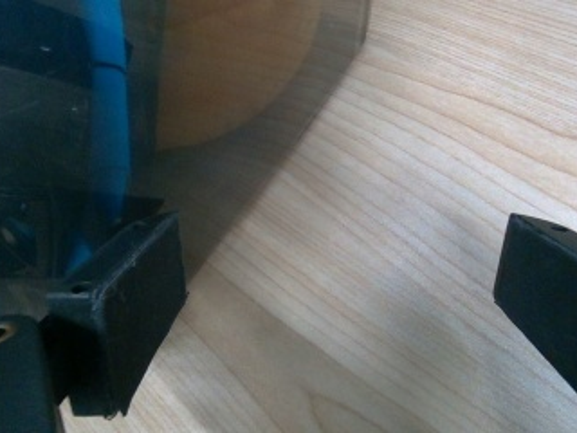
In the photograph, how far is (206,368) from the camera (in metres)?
0.12

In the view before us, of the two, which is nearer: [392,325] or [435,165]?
[392,325]

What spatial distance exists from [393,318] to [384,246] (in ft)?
0.08

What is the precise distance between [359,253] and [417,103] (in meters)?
0.07

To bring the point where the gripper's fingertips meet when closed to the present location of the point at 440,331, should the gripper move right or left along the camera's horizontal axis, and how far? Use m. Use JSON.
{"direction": "right", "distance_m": 0.033}

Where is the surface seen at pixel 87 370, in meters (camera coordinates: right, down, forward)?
(-0.033, 0.025, 0.065)

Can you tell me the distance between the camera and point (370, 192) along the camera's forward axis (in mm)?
142

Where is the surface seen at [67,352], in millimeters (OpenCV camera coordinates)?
(-36, 22, 65)

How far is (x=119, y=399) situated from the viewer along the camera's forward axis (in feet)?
0.22

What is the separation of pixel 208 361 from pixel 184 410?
0.01 m

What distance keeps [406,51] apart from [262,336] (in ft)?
0.45

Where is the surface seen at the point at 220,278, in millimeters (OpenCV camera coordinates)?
(-23, 21, 136)

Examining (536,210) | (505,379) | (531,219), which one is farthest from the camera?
(536,210)

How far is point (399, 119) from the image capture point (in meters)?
0.15

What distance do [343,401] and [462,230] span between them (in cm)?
6.7

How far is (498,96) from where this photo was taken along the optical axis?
0.15 metres

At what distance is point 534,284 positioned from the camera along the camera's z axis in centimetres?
8.2

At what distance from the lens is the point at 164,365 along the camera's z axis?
0.409ft

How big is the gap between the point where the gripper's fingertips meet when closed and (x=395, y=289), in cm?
3.0

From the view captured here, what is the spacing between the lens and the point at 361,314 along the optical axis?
0.400 feet

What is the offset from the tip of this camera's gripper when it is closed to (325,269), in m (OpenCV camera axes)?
(0.000, 0.011, 0.019)

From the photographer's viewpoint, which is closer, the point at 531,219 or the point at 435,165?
the point at 531,219

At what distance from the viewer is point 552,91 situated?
0.15 meters

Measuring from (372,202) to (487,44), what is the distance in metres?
0.10

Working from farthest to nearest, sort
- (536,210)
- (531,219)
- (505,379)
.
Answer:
(536,210) → (505,379) → (531,219)

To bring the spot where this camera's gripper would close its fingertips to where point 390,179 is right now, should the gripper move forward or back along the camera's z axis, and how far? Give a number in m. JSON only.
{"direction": "forward", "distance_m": 0.031}
